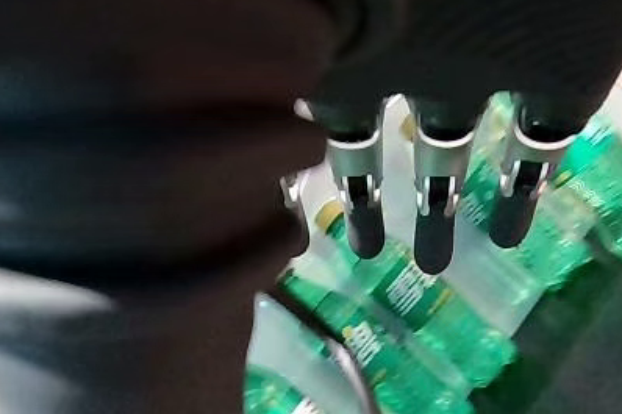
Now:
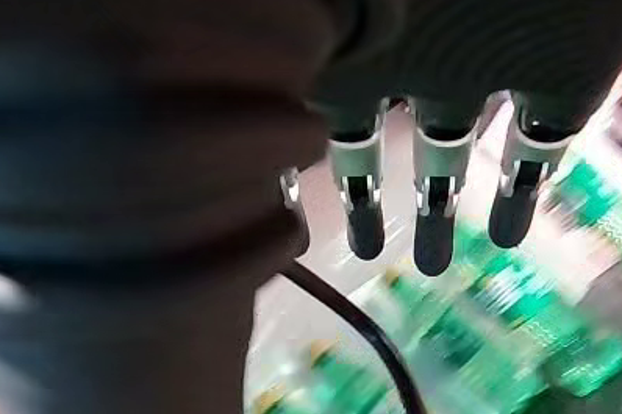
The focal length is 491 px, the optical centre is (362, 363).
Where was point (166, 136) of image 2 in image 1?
on the gripper
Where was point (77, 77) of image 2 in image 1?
on the gripper
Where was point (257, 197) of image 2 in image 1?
on the gripper
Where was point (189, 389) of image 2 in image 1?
on the gripper
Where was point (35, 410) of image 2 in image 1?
on the gripper
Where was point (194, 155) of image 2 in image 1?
on the gripper
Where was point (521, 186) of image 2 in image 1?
on the gripper
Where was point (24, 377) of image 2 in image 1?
on the gripper
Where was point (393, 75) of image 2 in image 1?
on the gripper
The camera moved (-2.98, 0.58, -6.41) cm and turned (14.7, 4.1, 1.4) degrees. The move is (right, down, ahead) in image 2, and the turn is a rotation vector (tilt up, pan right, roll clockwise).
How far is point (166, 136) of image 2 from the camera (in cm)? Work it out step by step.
Match in image 1: it moves with the camera, so can't triangulate
Depth: about 4.8 cm
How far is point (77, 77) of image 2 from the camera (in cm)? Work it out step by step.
Match in image 1: it moves with the camera, so can't triangulate
Depth: about 4.2 cm
